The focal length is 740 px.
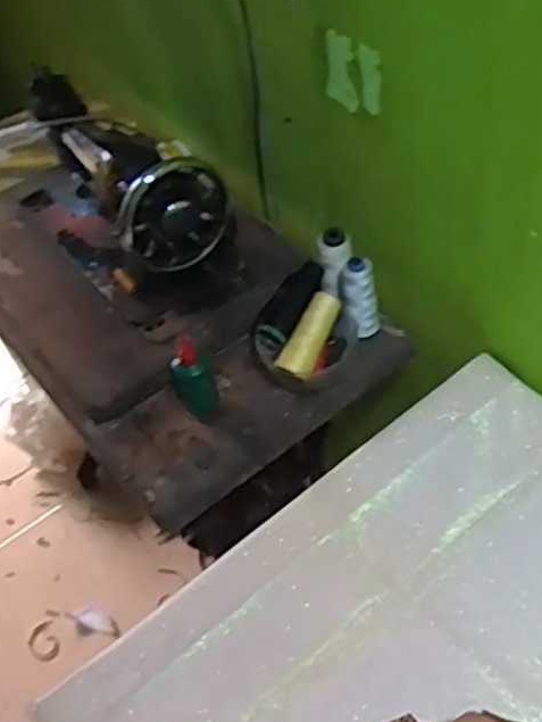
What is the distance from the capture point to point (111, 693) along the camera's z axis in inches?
27.49

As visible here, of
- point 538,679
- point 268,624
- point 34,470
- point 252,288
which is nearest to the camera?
point 538,679

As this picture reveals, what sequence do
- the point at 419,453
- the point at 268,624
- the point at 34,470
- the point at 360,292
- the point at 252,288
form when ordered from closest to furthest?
the point at 268,624, the point at 419,453, the point at 360,292, the point at 252,288, the point at 34,470

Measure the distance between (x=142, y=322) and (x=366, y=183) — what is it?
1.153ft

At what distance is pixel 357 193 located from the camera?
1.023 m

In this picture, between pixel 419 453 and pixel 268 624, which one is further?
pixel 419 453

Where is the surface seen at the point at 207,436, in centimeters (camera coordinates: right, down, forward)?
(-7.3, 9.1, 90.7)

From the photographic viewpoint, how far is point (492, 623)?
686mm

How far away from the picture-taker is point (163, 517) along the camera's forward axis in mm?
837

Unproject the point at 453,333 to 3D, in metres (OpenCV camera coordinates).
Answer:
(0.252, -0.037, 1.001)

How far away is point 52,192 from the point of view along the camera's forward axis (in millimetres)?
1252

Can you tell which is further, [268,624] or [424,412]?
[424,412]

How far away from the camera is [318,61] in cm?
89.5

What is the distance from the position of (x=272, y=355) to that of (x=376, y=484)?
0.206 metres

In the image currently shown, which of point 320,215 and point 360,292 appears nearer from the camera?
point 360,292

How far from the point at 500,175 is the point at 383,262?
33.8cm

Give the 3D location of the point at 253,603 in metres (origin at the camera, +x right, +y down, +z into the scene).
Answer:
(-0.015, 0.236, 0.728)

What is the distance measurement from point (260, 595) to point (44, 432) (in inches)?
43.92

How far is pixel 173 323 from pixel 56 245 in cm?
25.8

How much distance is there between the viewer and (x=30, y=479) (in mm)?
1795

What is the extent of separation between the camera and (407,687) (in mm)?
655

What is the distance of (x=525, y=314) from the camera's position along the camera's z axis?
0.839 m

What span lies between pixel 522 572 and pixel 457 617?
82mm
